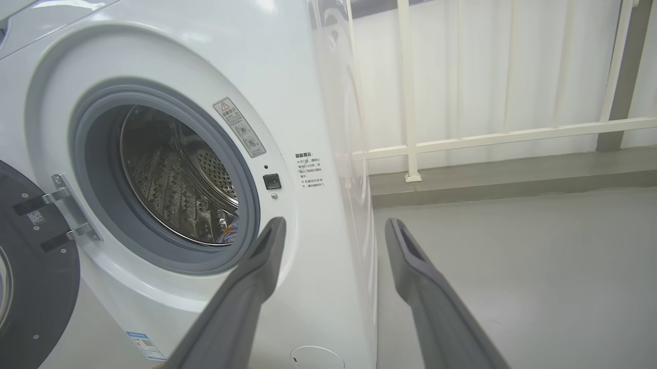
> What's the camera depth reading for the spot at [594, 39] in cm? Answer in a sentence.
Measured from the camera, the spot at [594, 39] is 91.1 centimetres away.
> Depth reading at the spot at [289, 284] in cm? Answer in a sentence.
In this image, the depth of the spot at [289, 284] is roughly 41.5 centimetres.
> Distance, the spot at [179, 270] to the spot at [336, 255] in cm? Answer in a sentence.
Between the spot at [179, 270] and the spot at [336, 255], the distance is 32.2 centimetres.
